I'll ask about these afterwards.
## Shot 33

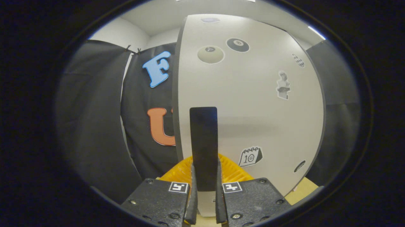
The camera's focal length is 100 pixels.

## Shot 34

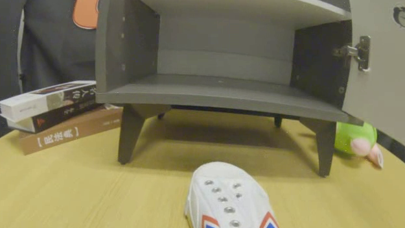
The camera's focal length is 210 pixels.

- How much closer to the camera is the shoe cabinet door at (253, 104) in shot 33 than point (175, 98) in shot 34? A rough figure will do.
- 12 cm.
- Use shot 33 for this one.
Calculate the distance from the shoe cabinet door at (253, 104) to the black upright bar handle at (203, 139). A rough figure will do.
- 10 cm.
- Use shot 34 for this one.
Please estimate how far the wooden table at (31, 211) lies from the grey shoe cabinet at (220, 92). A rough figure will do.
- 32 cm.
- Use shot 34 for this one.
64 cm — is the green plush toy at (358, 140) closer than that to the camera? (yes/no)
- Yes.
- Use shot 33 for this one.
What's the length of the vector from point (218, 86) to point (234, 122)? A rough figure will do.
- 7 cm.
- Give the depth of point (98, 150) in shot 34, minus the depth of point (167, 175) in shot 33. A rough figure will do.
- 26 cm.
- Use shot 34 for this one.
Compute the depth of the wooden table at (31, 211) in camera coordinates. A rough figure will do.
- 16 cm.
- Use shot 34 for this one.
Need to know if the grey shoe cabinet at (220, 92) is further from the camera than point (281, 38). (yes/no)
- No.
